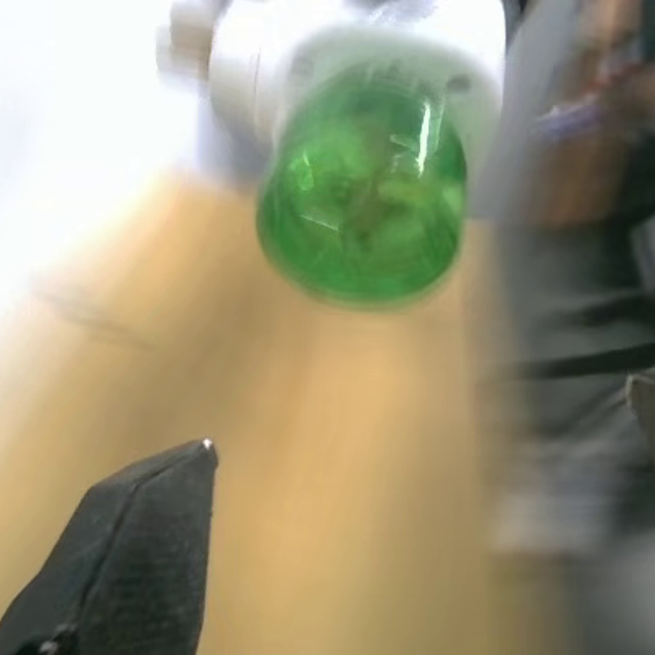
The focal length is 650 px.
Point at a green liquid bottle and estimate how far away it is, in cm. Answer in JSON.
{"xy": [360, 217], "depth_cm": 15.0}
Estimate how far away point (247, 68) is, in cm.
16.5
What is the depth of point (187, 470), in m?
0.093
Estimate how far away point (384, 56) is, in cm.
15.4
